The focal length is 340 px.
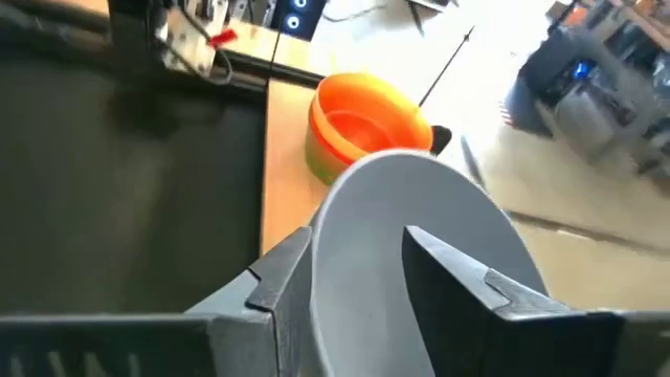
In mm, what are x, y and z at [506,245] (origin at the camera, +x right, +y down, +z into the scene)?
(99, 33, 196)

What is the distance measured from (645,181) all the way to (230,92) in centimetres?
359.1

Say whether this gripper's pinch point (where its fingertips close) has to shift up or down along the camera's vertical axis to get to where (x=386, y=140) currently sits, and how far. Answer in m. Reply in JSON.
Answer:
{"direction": "up", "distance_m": 0.071}

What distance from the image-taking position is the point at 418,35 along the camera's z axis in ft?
8.739

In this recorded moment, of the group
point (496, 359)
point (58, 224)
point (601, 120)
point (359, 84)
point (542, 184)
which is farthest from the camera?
point (601, 120)

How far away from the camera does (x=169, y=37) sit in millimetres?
380

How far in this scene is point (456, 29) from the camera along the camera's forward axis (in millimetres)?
3050

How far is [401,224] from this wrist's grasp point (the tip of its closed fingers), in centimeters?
9.8

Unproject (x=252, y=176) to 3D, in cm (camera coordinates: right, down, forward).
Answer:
(-8.7, -1.2, 36.6)

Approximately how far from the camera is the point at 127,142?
0.333m

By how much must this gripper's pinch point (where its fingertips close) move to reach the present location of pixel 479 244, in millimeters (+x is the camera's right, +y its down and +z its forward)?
(75, 15, 92)

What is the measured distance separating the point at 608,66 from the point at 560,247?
180.3 cm

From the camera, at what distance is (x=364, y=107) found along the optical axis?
380 mm

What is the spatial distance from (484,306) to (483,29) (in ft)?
12.628

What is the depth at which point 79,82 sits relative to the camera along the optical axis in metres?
0.352

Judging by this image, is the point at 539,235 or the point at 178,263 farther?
the point at 539,235

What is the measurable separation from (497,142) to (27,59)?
2369 millimetres

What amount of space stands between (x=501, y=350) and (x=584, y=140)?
3.237 meters

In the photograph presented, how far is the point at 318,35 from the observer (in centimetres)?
208.5

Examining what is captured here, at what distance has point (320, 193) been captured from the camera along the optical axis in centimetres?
32.5

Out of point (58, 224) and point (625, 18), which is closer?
point (58, 224)

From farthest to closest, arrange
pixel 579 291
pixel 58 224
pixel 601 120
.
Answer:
pixel 601 120, pixel 579 291, pixel 58 224

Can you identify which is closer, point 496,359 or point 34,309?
point 496,359

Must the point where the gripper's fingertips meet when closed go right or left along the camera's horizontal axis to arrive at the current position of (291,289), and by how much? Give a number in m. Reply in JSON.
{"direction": "left", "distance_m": 0.019}

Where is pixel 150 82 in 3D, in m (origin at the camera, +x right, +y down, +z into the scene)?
(-0.210, -0.121, 0.388)

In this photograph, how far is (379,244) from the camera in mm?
198

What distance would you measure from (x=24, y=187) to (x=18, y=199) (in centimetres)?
1.1
